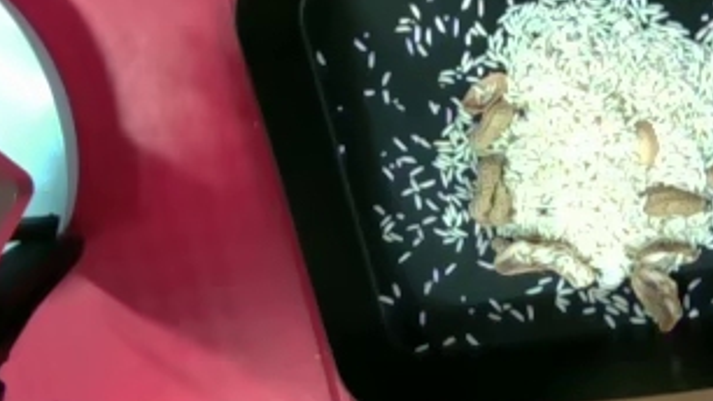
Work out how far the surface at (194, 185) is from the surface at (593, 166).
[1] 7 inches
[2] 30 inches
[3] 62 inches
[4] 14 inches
[1]

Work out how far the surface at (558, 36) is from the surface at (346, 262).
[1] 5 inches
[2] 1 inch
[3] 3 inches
[1]

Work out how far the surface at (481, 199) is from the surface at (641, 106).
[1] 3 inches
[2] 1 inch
[1]

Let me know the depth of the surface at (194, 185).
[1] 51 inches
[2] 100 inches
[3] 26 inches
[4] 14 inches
[4]

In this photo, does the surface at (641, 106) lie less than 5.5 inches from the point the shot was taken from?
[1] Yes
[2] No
[2]

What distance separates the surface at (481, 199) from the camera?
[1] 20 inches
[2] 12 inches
[2]

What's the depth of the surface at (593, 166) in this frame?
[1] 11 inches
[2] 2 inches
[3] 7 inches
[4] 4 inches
[1]

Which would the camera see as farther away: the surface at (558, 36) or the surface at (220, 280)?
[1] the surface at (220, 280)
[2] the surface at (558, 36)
[1]

